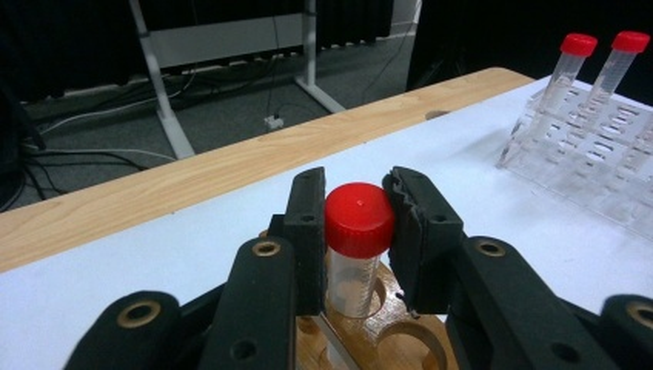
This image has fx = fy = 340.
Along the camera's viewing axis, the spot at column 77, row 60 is 1632 millimetres out.
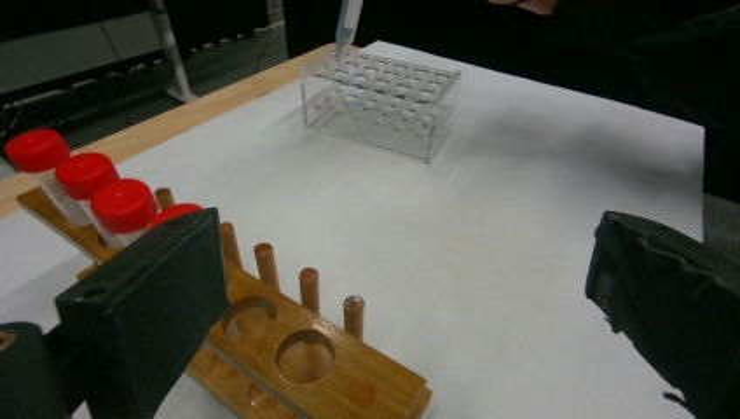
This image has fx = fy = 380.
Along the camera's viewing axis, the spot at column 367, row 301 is 271 millimetres out.
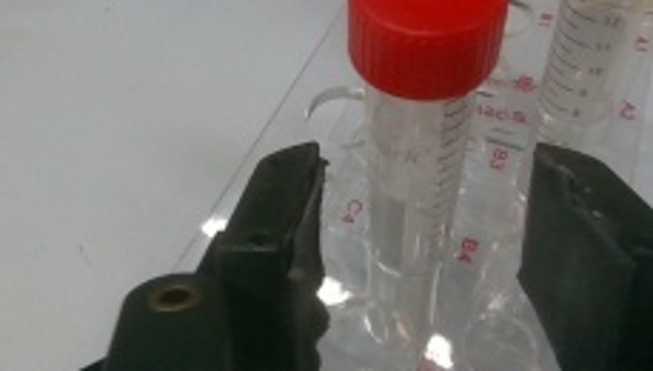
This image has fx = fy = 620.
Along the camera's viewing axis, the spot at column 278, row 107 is 240 millimetres out.
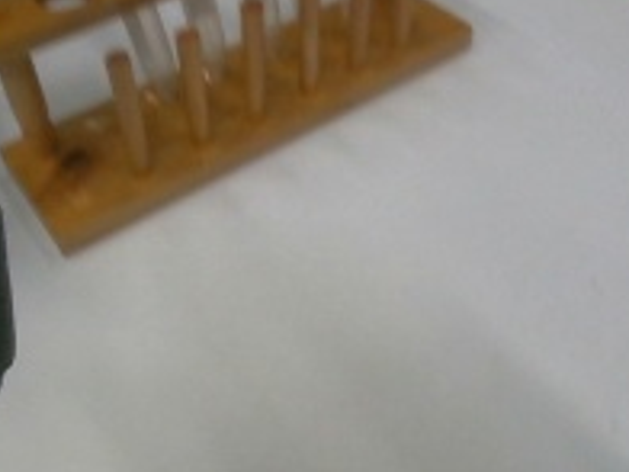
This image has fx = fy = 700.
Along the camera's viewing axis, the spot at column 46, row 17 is 252 millimetres out.
